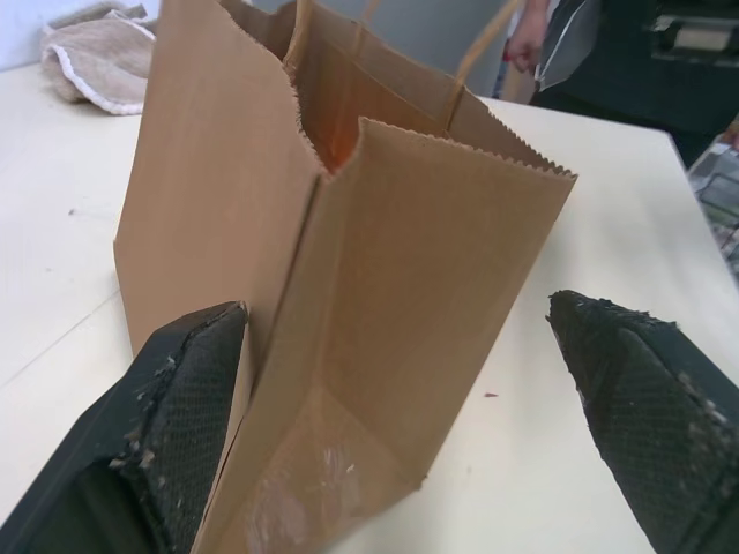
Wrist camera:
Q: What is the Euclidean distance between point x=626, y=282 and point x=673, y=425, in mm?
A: 299mm
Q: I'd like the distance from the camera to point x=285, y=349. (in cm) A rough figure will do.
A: 10cm
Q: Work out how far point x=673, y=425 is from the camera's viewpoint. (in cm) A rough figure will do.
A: 6cm
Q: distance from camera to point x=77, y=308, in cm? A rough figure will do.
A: 26cm
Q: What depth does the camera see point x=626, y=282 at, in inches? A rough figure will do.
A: 13in
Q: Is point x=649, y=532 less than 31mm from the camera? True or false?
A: False
